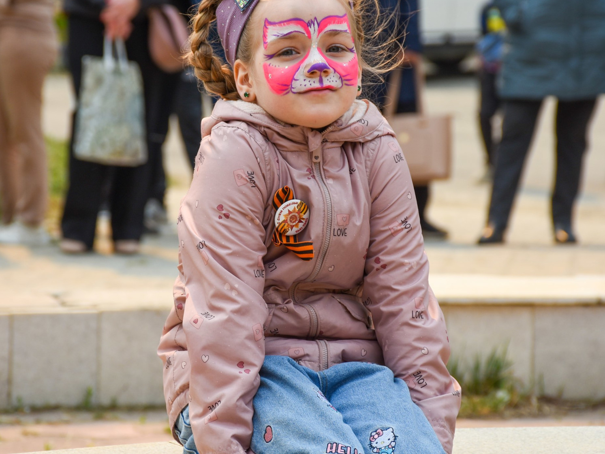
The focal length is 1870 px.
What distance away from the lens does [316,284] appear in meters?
4.70

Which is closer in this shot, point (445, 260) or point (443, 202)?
point (445, 260)

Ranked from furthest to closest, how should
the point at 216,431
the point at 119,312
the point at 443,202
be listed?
1. the point at 443,202
2. the point at 119,312
3. the point at 216,431

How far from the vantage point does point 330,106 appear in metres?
4.60

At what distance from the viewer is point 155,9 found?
9738 mm

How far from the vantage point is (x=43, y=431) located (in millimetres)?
6483

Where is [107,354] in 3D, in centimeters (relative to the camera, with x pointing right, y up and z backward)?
(-72, -47, -694)

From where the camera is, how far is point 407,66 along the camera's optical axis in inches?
421

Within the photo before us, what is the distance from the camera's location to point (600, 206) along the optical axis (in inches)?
559

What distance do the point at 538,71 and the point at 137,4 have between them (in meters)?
2.46

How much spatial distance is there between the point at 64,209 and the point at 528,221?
14.1 ft

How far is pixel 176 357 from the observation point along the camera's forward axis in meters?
4.61

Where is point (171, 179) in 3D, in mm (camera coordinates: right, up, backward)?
(-1100, 397, -15717)

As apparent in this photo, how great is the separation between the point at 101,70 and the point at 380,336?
190 inches

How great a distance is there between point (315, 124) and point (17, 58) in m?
5.77

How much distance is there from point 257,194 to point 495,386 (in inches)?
114

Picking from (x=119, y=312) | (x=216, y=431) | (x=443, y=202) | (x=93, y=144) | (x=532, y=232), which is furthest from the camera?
(x=443, y=202)

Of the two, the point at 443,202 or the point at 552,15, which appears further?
the point at 443,202

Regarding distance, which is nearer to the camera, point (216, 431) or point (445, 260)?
point (216, 431)

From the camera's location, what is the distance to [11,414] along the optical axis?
6.82m

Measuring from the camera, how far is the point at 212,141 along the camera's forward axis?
15.1ft

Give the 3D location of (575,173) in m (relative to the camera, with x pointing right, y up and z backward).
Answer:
(1.58, 0.31, -10.87)

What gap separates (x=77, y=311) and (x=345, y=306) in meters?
2.32
